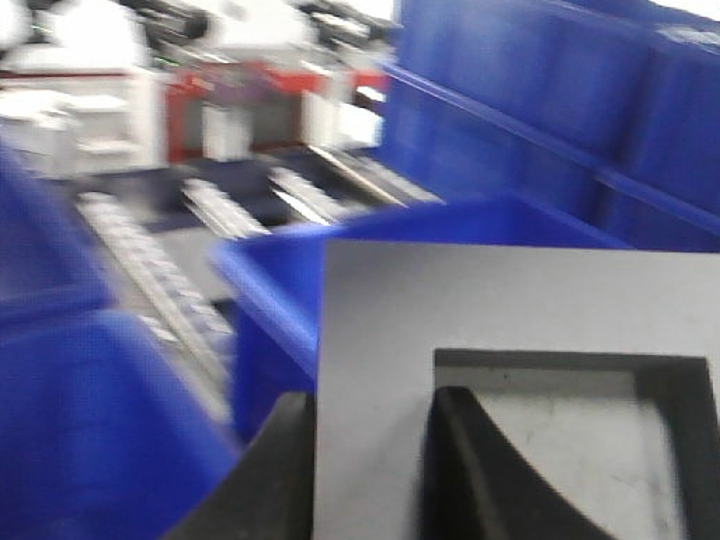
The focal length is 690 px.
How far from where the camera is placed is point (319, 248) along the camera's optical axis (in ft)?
1.874

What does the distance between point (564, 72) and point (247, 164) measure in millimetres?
516

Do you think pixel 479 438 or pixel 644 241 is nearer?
pixel 479 438

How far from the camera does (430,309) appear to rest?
0.428 ft

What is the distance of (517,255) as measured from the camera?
5.31 inches

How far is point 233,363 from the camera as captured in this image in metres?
0.558

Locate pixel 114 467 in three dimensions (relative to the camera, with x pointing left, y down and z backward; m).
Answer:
(0.162, 0.131, -0.465)

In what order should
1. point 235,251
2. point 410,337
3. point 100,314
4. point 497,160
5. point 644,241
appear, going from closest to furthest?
point 410,337
point 100,314
point 235,251
point 644,241
point 497,160

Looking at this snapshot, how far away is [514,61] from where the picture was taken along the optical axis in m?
0.892

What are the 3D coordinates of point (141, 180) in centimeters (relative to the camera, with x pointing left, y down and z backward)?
(31.9, -13.1, -102.3)

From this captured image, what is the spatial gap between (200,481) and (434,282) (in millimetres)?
278

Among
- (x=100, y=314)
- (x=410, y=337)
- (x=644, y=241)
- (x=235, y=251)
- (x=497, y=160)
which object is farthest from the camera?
(x=497, y=160)

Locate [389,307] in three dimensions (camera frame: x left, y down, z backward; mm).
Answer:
(-6, 7, -131)

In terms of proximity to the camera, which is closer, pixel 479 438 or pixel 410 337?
pixel 479 438

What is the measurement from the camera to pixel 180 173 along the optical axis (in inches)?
41.38

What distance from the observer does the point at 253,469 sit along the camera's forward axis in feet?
0.295

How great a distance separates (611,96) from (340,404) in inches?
29.75

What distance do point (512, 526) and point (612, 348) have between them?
0.203ft

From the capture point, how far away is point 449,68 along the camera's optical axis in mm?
1002

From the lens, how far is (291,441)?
9.7 cm

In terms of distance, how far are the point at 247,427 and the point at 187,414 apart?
0.193 m

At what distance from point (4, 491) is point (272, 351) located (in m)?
0.190
